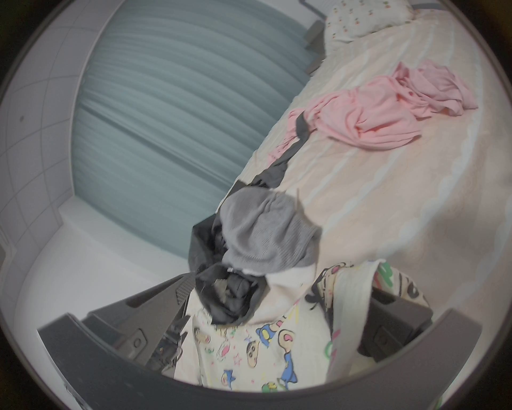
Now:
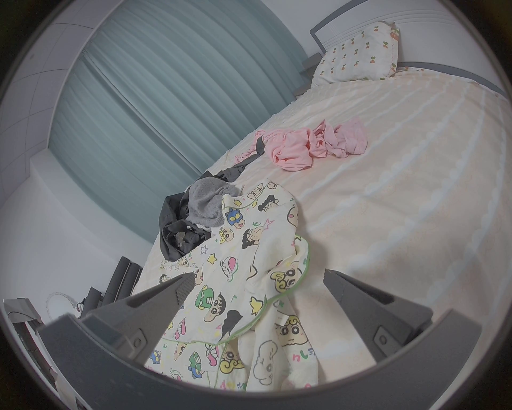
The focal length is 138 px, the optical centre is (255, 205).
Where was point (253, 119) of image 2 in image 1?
[271, 111]
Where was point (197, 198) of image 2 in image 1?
[234, 227]
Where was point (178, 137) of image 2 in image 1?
[198, 152]
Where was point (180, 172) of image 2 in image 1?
[209, 187]
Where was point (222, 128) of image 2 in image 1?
[241, 130]
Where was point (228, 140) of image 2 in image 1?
[251, 141]
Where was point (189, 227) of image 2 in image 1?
[230, 269]
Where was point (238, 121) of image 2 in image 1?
[256, 118]
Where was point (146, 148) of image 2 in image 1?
[170, 172]
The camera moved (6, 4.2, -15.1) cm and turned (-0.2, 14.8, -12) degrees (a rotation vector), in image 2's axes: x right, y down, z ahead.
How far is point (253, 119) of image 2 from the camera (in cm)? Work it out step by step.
In image 1: (271, 111)
Lens distortion: too large to triangulate
Depth ≈ 125.5 cm
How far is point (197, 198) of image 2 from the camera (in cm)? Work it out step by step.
In image 1: (234, 227)
Lens distortion: small
Corrected for the turn = (234, 227) rotated by (0.2, -14.8, 12) degrees = (191, 219)
Shift in y = 219 - 198 = 21 px
Pixels from centre = 219 - 205 = 14 px
Depth = (focal length · move down - pixels from centre · move ahead) / shift = (138 · 4.2 - 14 · (-15.1)) / 21 = (579.6 - (-211.4)) / 21 = 791 / 21 = 37.7 cm
